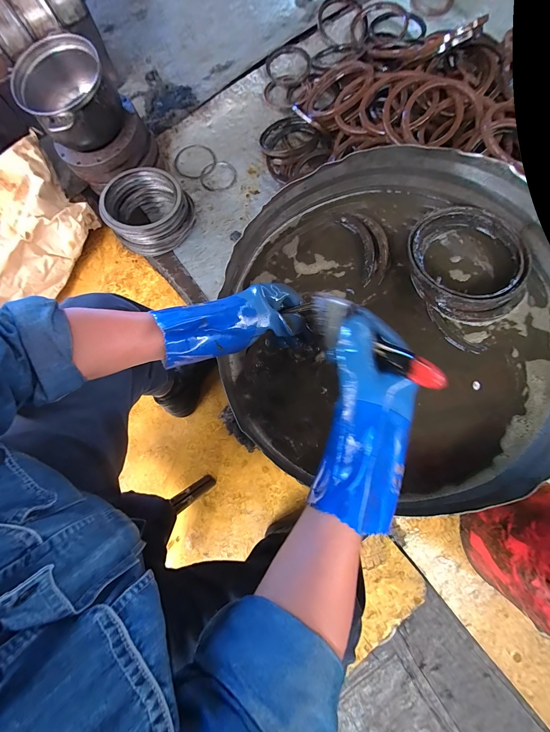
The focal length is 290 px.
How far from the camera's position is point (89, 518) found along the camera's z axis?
0.254 m

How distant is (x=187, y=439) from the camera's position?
77.9 cm

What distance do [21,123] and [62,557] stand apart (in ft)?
4.394

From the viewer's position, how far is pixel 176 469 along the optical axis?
30.03 inches

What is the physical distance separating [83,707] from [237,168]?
1.146m

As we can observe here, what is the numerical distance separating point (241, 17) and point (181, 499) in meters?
1.753

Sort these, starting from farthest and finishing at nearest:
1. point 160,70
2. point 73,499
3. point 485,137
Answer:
point 160,70 > point 485,137 > point 73,499

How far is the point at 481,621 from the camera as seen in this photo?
2.079 ft

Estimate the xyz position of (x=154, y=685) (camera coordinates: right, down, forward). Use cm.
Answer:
(-7.6, 20.1, 18.0)

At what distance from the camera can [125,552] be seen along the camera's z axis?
252 mm

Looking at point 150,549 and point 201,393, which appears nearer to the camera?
point 150,549

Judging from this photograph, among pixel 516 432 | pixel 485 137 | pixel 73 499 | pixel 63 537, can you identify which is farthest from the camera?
pixel 485 137

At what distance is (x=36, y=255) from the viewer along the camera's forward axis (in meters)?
0.775

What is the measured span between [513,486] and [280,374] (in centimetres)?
36.0

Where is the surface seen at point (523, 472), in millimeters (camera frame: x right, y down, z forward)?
(351, 150, 405)

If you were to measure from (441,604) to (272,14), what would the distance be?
2.074m

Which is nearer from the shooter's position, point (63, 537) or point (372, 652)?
point (63, 537)

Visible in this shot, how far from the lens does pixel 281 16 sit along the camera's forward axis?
1158mm

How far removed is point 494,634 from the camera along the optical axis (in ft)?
2.060

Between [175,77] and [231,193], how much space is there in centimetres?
59.5

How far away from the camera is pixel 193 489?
0.657 meters

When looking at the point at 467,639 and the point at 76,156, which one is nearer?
the point at 467,639

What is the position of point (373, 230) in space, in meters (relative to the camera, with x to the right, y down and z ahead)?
(0.183, -0.252, 0.532)
